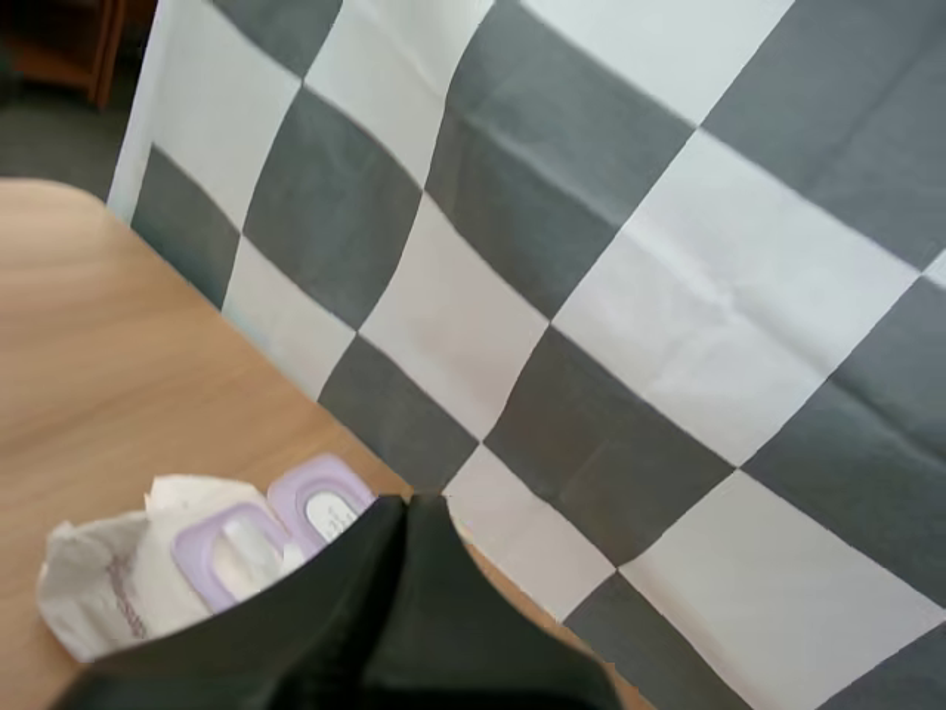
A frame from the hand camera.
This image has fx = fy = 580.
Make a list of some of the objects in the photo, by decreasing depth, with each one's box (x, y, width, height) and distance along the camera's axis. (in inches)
wooden furniture: [0, 180, 409, 530], 15.5 in
purple plastic case: [268, 454, 107, 105], 13.3 in
checkered cloth: [111, 0, 835, 710], 13.1 in
purple plastic case: [171, 503, 120, 109], 11.0 in
white paper bag: [37, 475, 229, 186], 9.9 in

